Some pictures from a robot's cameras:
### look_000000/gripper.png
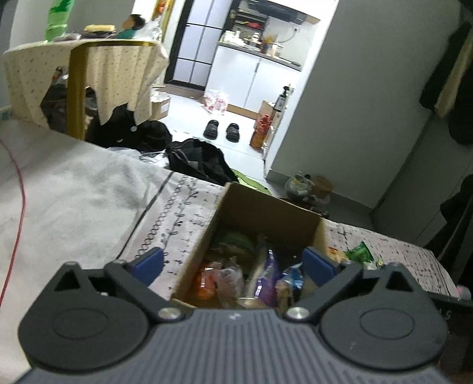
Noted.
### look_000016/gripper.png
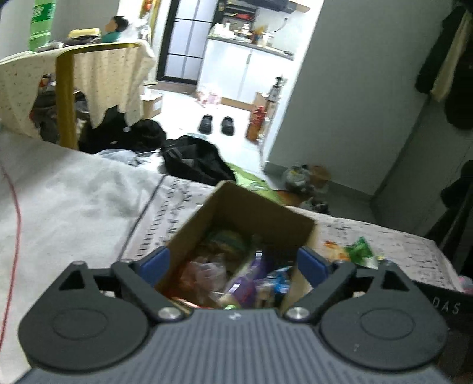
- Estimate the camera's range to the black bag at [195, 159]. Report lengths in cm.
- about 95.7 cm
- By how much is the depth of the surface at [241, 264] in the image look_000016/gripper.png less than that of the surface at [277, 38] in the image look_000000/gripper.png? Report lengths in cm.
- 187.5 cm
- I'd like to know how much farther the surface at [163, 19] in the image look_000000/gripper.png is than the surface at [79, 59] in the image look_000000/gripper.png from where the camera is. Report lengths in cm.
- about 160.5 cm
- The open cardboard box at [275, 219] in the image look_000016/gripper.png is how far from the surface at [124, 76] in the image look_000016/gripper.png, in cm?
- about 85.5 cm
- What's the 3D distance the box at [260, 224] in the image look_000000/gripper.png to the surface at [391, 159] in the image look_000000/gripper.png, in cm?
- about 142.0 cm
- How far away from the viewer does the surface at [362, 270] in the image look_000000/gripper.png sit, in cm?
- about 8.1 cm
